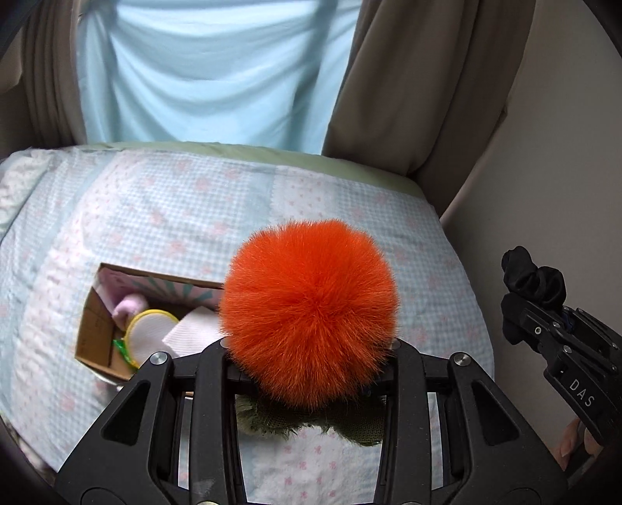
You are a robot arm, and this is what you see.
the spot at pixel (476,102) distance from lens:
0.58 meters
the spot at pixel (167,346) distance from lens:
0.29 meters
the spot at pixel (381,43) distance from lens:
0.50 meters
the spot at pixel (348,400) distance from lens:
0.06 meters
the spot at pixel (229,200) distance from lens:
0.58 meters
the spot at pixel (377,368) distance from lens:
0.06 meters
